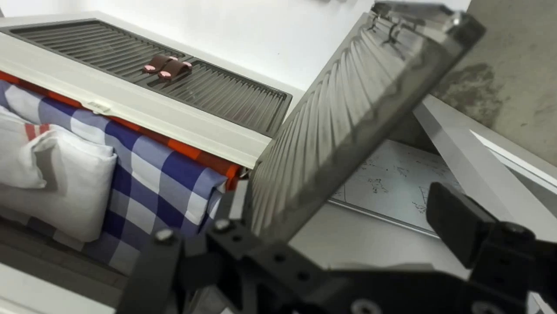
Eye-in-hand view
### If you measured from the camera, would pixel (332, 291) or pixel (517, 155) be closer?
pixel (332, 291)

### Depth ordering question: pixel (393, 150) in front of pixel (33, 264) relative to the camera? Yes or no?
no

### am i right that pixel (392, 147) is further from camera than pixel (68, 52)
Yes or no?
yes

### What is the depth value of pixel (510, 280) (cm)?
about 8.4 cm

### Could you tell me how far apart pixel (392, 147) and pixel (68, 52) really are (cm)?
about 130.6 cm

